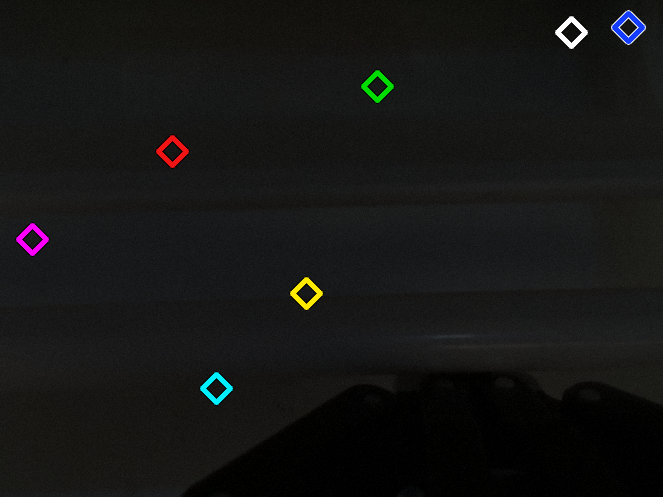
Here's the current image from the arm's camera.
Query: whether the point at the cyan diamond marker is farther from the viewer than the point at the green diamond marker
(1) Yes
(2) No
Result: (2)
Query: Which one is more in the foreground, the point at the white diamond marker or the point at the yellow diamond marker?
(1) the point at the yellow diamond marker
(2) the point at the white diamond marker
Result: (1)
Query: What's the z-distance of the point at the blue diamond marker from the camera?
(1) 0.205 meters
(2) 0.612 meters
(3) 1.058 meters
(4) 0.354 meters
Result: (4)
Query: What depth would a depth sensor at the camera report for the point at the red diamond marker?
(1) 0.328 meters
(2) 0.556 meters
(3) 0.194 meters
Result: (1)
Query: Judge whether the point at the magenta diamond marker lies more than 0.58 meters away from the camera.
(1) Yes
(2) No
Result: (2)
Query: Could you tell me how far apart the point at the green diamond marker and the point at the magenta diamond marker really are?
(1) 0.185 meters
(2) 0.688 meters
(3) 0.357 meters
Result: (1)
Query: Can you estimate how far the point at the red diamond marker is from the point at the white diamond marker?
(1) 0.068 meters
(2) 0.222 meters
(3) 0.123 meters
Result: (2)
